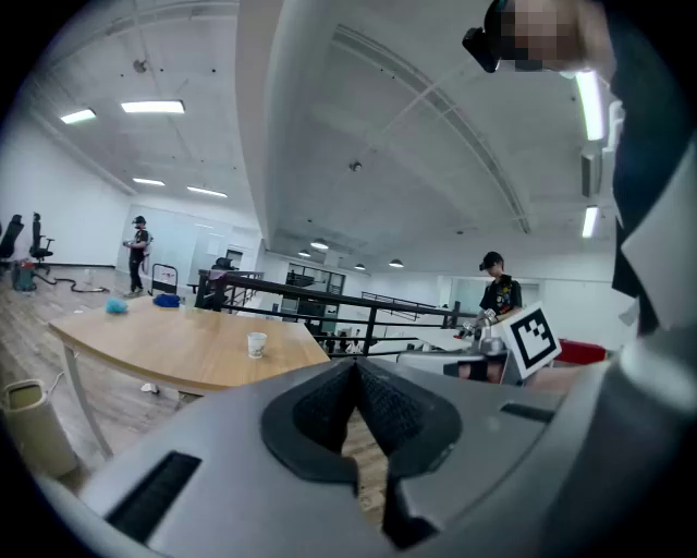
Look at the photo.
[INFO] Euclidean distance pixel [231, 176] to pixel [468, 207] (meters): 6.62
[INFO] farthest of pixel [200, 264] and the cup near [256, 344]: pixel [200, 264]
[INFO] pixel [296, 174] depth from viewpoint (meters): 3.52
[INFO] pixel [454, 193] z-depth (meters): 3.14
[INFO] depth reading for pixel [487, 247] (meters): 4.18
[INFO] farther target (pixel [468, 207], pixel [398, 134]): pixel [468, 207]
[INFO] measured depth of pixel [231, 176] (meters): 3.84
